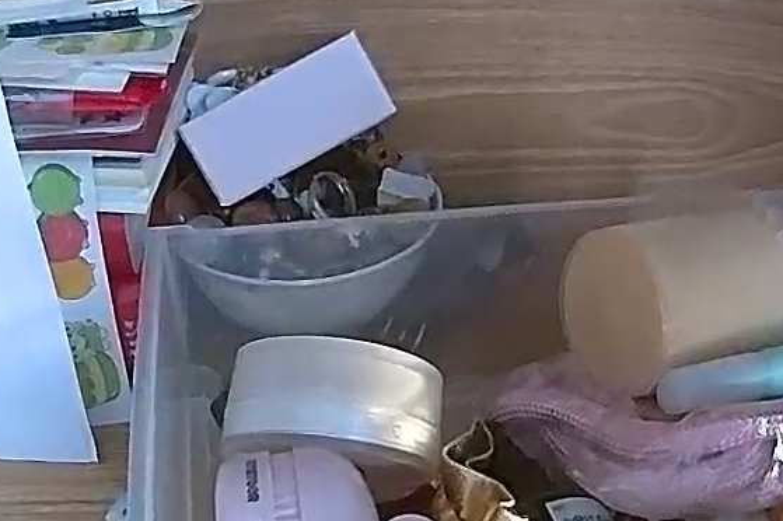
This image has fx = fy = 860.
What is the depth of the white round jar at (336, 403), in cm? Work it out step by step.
True size ≈ 6.0 cm
Edge pixels: (229, 389), (441, 418)
Size in the image = √((441 − 229)² + (418 − 389)²) = 214 px
Depth = focal length × true size / size in the image = 860 × 6.0 / 214 = 24.1 cm
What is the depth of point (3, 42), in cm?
23.5
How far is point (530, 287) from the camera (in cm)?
30.9
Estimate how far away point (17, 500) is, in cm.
27.3
